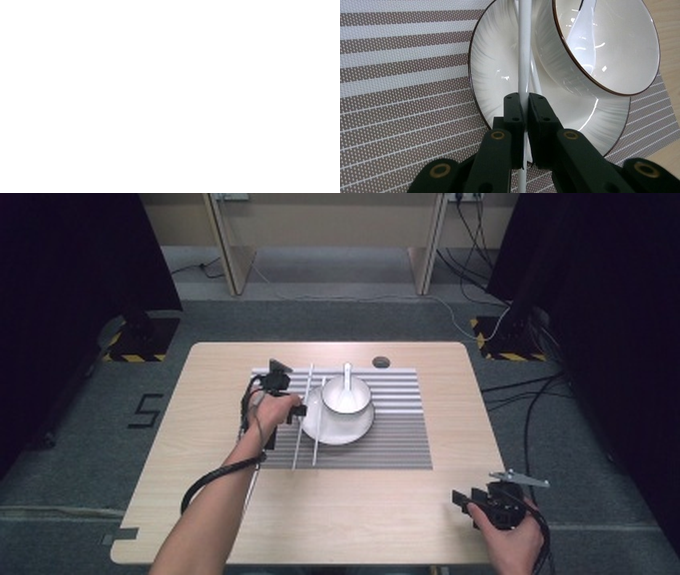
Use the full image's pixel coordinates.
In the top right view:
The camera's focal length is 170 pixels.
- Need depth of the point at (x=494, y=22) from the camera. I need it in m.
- Approximately 0.162 meters.
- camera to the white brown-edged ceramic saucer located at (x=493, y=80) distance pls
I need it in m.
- Roughly 0.164 meters from the viewpoint.
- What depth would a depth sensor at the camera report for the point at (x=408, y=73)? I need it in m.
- It's about 0.147 meters away.
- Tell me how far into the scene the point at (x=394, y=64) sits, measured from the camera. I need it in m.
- Maybe 0.145 meters.
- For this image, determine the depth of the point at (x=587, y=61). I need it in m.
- 0.172 meters from the camera.
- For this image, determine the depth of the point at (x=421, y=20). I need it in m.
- About 0.159 meters.
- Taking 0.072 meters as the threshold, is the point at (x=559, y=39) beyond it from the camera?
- Yes.
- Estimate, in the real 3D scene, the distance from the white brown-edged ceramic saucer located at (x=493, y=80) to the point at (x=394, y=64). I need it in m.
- About 0.085 meters apart.
